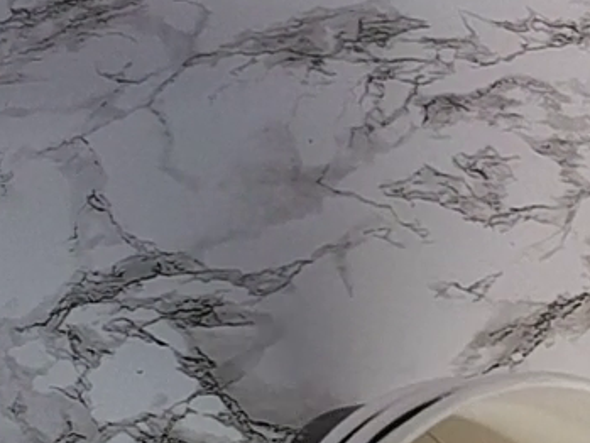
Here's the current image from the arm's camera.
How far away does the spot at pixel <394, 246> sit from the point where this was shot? 0.279 m.
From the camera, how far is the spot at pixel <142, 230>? 0.284 m.
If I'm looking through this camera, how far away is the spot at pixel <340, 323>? 0.273 m.
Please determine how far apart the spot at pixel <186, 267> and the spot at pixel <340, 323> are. 0.081 m.
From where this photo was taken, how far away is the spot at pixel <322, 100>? 0.295 m.
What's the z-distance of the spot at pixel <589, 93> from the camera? 0.293 m.
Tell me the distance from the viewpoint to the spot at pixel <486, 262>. 0.276 m.
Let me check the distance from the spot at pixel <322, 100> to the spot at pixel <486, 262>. 0.119 m.
